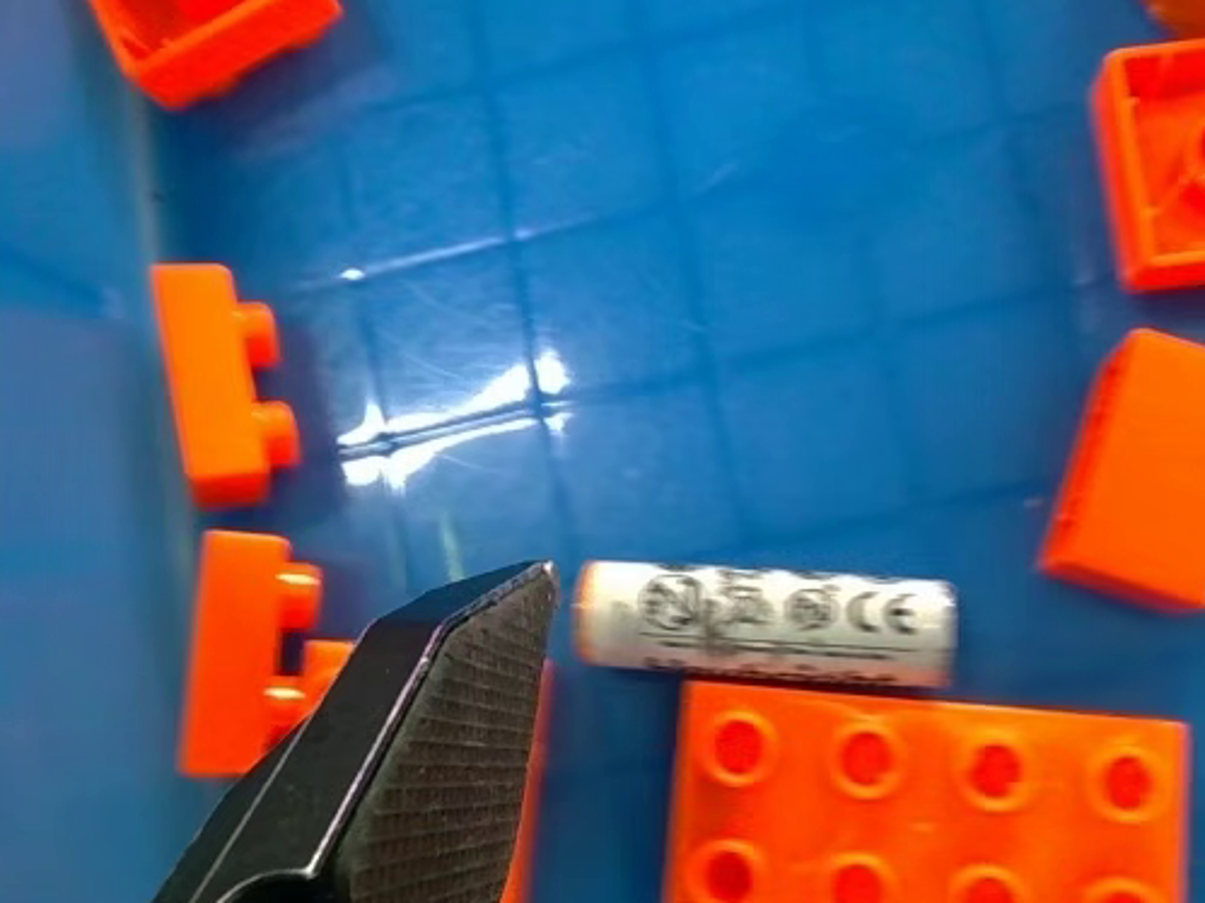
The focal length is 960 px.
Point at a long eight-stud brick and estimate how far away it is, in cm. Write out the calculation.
Pixel: (928, 831)
Edge pixels: (670, 808), (1184, 852)
Apparent size = sqrt((1184 - 670)^2 + (852 - 808)^2) = 516 px
Real size: about 6.0 cm
Depth = focal length * real size / apparent size = 960 * 6.0 / 516 = 11.2 cm
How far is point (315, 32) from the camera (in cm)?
15.5
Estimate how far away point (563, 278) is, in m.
0.149
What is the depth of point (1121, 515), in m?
0.122
